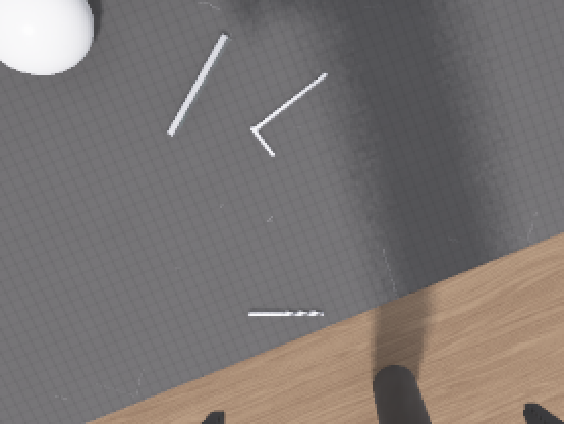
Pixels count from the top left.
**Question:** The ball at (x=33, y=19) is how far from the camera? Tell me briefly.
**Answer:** Maybe 0.354 m.

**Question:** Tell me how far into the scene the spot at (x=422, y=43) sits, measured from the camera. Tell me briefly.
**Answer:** 0.398 m, roughly.

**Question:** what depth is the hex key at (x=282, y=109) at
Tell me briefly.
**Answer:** That's 0.409 m.

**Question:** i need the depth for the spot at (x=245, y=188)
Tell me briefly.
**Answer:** Roughly 0.423 m.

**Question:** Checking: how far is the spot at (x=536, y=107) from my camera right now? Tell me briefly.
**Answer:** About 0.397 m.

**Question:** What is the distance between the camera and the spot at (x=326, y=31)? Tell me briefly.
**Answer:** The camera is 0.402 m from the spot at (x=326, y=31).

